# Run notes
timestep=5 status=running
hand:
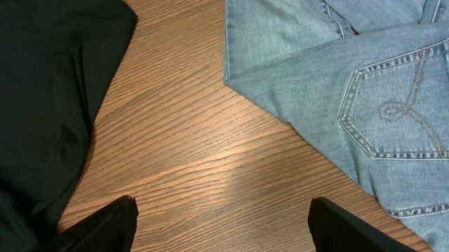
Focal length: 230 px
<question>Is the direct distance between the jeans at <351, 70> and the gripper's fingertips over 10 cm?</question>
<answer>yes</answer>
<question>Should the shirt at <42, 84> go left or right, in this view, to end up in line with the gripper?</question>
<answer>right</answer>
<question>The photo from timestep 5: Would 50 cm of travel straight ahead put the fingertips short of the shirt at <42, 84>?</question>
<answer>no</answer>
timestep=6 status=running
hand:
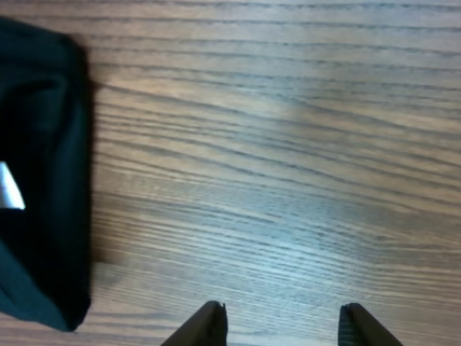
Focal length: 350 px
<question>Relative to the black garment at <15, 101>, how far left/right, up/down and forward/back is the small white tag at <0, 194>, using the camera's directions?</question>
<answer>left 2.3 cm / down 5.0 cm / forward 1.8 cm</answer>
